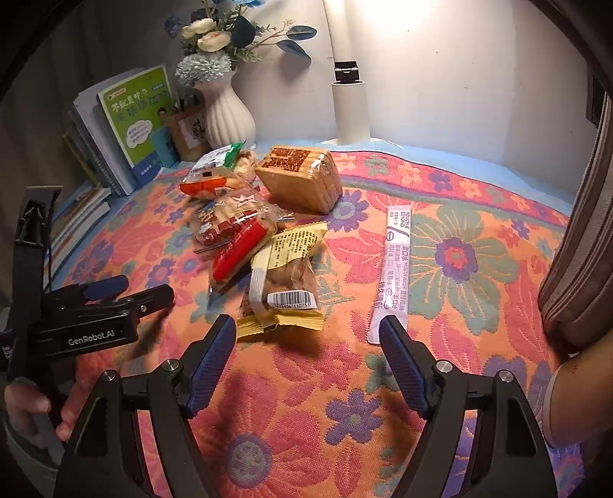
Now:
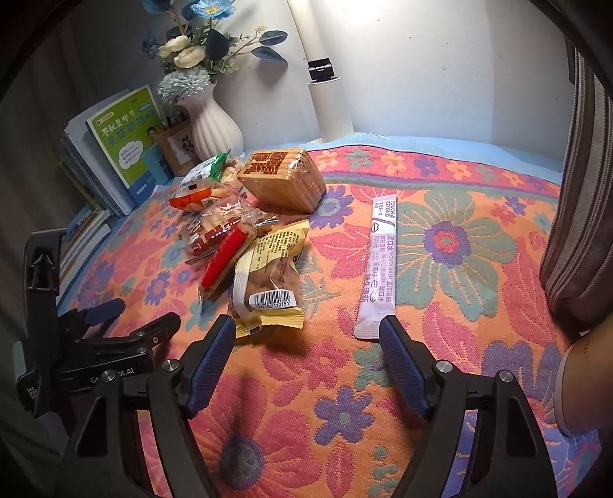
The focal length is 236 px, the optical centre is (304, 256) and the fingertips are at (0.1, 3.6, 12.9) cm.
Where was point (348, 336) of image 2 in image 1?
[361, 340]
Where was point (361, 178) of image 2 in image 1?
[377, 185]
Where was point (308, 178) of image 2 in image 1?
[329, 179]
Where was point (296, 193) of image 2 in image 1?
[315, 193]
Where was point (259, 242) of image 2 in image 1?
[277, 239]
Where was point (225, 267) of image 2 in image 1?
[240, 261]
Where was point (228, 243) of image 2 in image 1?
[245, 237]
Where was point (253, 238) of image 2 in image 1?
[272, 235]
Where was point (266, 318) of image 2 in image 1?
[283, 317]
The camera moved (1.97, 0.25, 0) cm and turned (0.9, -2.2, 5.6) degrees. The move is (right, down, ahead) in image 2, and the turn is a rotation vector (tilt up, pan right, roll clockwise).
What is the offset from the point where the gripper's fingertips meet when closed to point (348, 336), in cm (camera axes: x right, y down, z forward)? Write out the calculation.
Same point in image 1: (361, 340)
Lens distortion: too large to triangulate
Depth: about 13.9 cm
Right of the camera: about 2.7 cm
Down from the camera: about 5.0 cm
Offset = (right, down, depth) - fingertips = (2.7, 5.0, 13.9) - (0.1, 3.6, 12.9) = (2.6, 1.4, 1.0) cm
Between the fingers? maybe
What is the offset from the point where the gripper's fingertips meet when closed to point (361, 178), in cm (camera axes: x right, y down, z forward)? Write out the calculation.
Same point in image 1: (377, 185)
Lens distortion: too large to triangulate
Depth: about 22.8 cm
Right of the camera: about 5.8 cm
Down from the camera: about -8.0 cm
Offset = (right, down, depth) - fingertips = (5.8, -8.0, 22.8) - (0.1, 3.6, 12.9) = (5.7, -11.6, 9.9) cm
Between the fingers? no
